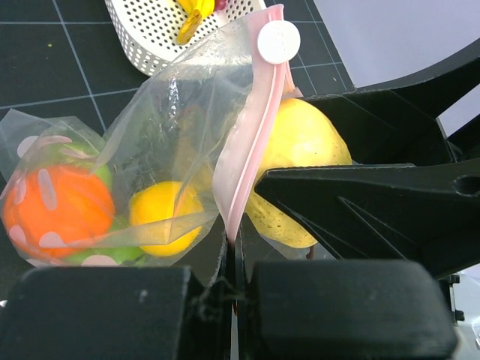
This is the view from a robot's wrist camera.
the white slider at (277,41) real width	1.6 centimeters
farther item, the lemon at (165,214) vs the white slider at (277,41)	the lemon
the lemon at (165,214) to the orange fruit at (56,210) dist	9.9 centimeters
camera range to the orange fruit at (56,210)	26.4 centimeters
